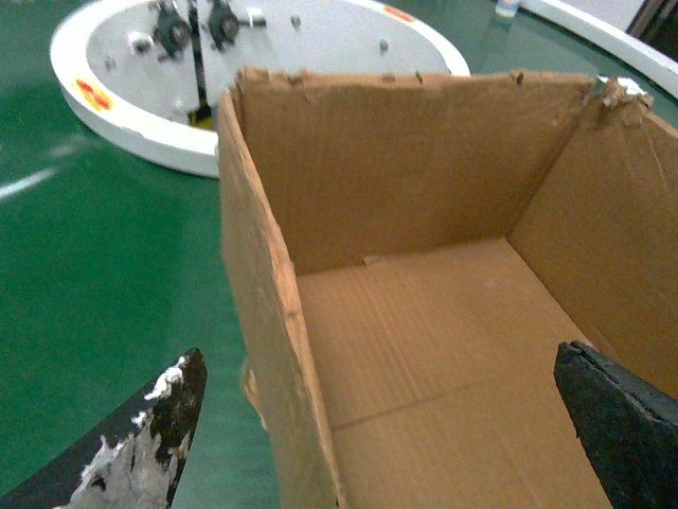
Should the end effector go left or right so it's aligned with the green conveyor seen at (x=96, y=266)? I'm going with left.
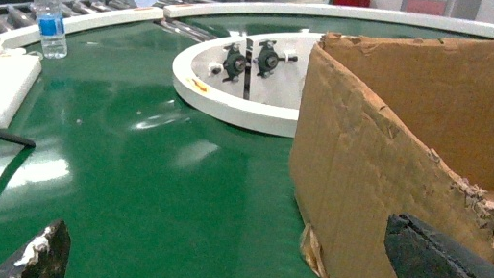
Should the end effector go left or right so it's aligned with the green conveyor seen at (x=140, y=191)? I'm going with left.
